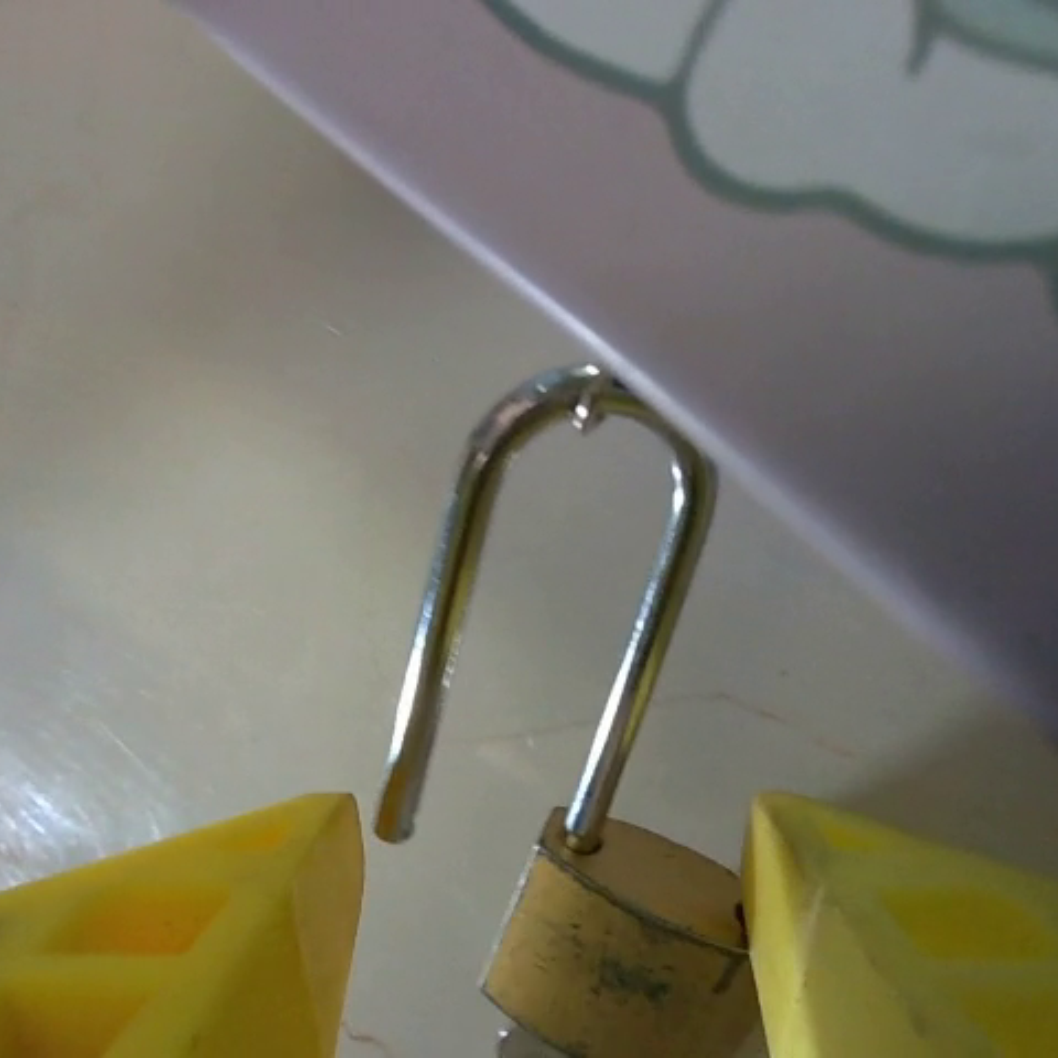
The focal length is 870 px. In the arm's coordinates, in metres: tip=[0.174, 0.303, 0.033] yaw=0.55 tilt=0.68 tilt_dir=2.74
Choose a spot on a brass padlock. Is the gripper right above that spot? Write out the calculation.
Brass padlock: at (618, 959)
Going straight down, the gripper lands at: (580, 822)
Error right in the image ≈ 0.006 m
Error up in the image ≈ -0.013 m
Image right, in the arm's axes = (cos(yaw), sin(yaw)) = (cos(0.55), sin(0.55)) = (0.853, 0.523)
Image up, in the arm's axes = (-sin(yaw), cos(yaw)) = (-0.523, 0.853)
Move = error right × image right + error up × image up = 0.006 × (0.853, 0.523) + (-0.013) × (-0.523, 0.853) = (0.012, -0.008) m
New position = tip + move = (0.174, 0.303) + (0.012, -0.008) = (0.186, 0.295) m
Length of the move = √(0.012² + (-0.008)²) = 0.014 m
Lined up (within 0.02 m)? 0.014 < 0.02, so yes
